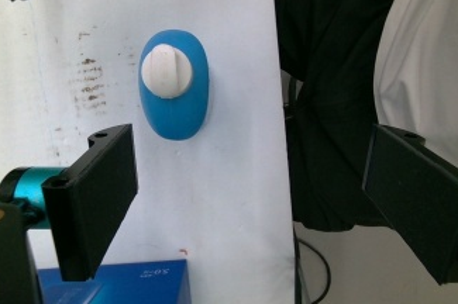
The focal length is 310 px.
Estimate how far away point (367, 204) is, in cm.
42.3
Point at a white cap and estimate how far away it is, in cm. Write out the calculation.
Location: (166, 69)
Opposite edges: (148, 54), (185, 91)
Size in the image = sqrt((185 - 148)^2 + (91 - 54)^2) = 52 px
Actual size ≈ 3.2 cm
Depth = focal length * actual size / size in the image = 310 * 3.2 / 52 = 19.1 cm
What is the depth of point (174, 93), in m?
0.201
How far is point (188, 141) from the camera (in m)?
0.394
